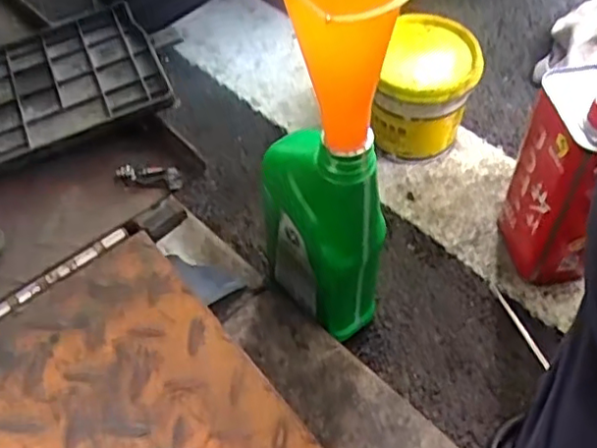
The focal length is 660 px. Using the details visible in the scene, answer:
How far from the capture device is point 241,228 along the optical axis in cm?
68.3

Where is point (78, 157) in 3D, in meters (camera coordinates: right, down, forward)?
(-0.155, -0.047, 0.472)

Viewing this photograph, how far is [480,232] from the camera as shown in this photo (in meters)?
0.675

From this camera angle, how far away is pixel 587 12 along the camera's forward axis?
84.4 cm

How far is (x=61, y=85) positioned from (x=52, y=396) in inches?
9.34

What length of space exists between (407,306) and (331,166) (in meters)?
0.226

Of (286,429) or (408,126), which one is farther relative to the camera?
(408,126)

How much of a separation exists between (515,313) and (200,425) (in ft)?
1.138

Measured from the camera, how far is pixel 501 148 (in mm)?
748

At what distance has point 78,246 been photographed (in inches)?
17.39

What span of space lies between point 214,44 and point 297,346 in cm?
46.5

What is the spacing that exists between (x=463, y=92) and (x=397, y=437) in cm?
34.0

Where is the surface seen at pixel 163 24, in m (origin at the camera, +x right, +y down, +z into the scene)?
(-0.159, -0.237, 0.787)

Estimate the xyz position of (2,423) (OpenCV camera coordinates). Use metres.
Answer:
(-0.168, 0.114, 0.383)

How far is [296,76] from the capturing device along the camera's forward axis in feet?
2.761

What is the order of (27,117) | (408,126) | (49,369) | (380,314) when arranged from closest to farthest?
(49,369) < (27,117) < (380,314) < (408,126)

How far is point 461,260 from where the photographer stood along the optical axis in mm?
657

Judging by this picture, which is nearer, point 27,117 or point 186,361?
point 186,361

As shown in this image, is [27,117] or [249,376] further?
[27,117]

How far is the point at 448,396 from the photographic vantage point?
57.5cm

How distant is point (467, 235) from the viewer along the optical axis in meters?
0.672

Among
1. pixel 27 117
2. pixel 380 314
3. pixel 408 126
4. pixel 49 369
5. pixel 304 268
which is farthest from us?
pixel 408 126

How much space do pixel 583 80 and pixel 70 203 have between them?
40.6 cm
